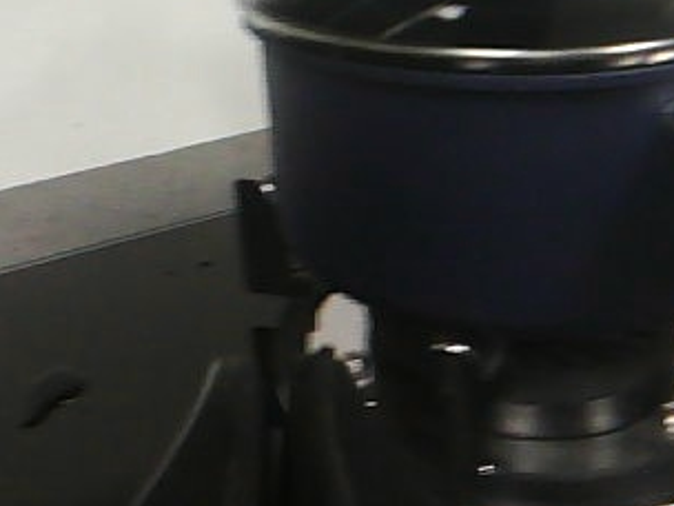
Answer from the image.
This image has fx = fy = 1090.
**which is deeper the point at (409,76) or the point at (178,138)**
point at (178,138)

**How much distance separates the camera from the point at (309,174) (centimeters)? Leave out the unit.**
31.1

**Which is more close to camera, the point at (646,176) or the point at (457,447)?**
point at (646,176)

